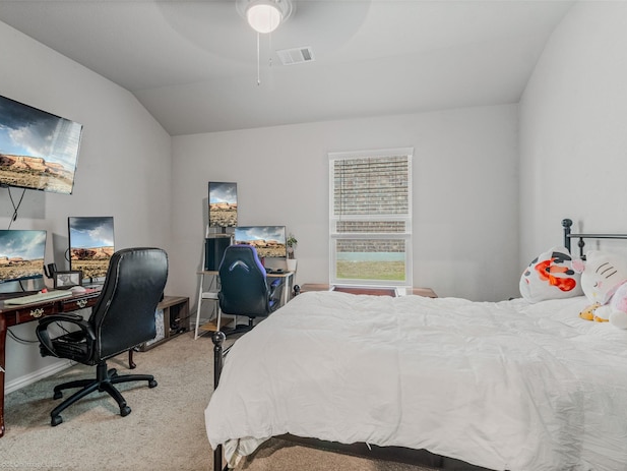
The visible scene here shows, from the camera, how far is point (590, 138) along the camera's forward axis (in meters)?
1.91

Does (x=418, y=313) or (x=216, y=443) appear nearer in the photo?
(x=216, y=443)

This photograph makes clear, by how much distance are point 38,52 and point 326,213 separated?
10.1ft

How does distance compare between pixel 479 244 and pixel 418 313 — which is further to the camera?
pixel 479 244

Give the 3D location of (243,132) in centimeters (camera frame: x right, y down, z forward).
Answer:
(-94, -138, 401)

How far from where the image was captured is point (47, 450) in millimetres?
1702

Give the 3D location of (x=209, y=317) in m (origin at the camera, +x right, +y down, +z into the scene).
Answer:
(-1.42, 1.13, 4.10)

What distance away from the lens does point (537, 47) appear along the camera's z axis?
8.55 feet

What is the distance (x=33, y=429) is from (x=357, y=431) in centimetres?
210

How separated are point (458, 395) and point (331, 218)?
9.23 feet

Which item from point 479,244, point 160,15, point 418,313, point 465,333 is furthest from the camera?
point 479,244

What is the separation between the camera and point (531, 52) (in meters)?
2.66

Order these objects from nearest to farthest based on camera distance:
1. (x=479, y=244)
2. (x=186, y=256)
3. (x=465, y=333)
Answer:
(x=465, y=333) < (x=479, y=244) < (x=186, y=256)

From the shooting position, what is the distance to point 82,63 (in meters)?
2.93

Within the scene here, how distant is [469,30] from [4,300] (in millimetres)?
4008

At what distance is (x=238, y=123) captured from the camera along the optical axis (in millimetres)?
3899

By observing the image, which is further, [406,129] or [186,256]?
[186,256]

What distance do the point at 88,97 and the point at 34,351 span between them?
8.01ft

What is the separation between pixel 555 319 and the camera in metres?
1.61

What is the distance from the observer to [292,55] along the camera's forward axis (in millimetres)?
2735

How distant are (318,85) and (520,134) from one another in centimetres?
221

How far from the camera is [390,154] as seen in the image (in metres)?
3.54

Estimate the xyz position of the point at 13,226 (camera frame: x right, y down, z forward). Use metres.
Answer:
(-2.42, -0.07, 2.42)
